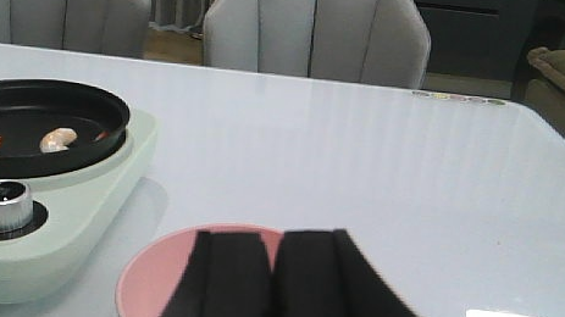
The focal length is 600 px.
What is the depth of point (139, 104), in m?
0.758
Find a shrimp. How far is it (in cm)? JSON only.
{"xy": [57, 139], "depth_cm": 49.6}
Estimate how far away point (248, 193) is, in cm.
56.9
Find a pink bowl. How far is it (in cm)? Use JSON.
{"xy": [149, 279], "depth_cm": 35.1}
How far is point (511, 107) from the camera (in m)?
0.895
